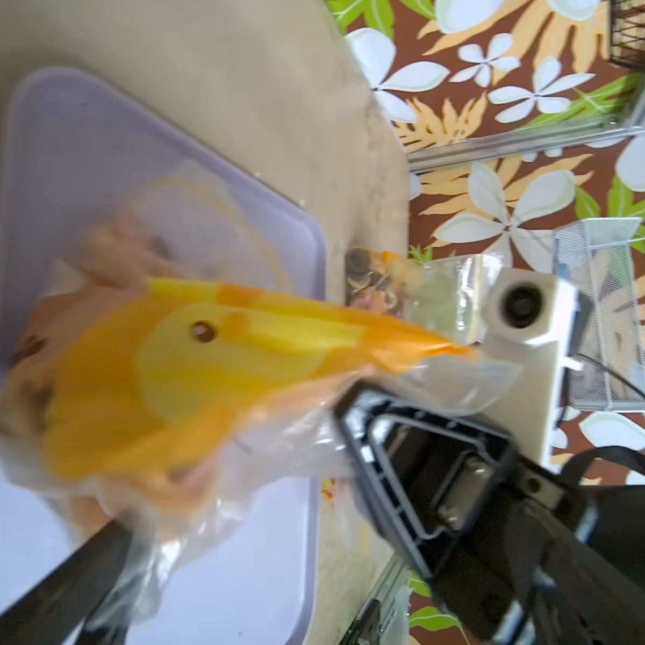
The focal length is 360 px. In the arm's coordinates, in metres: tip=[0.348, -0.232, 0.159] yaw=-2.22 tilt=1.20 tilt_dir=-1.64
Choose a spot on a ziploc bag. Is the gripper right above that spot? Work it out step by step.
Ziploc bag: at (166, 379)
Going straight down, the gripper lands at: (33, 454)
Offset right in the image ≈ -0.012 m (measured parallel to the ground, though from here the point appears right of the landing spot)
Offset up in the image ≈ 0.035 m
Image right, in the arm's axes = (cos(yaw), sin(yaw)) = (cos(-2.22), sin(-2.22)) = (-0.605, -0.797)
Image up, in the arm's axes = (-sin(yaw), cos(yaw)) = (0.797, -0.605)
Move = offset right * image right + offset up * image up = -0.012 * (-0.605, -0.797) + 0.035 * (0.797, -0.605) = (0.035, -0.012) m
Target = tip + move = (0.348, -0.232) + (0.035, -0.012) = (0.383, -0.244) m
Length of the move = sqrt(0.035^2 + (-0.012)^2) = 0.037 m
Lined up (within 0.02 m)? 0.037 >= 0.02, so no
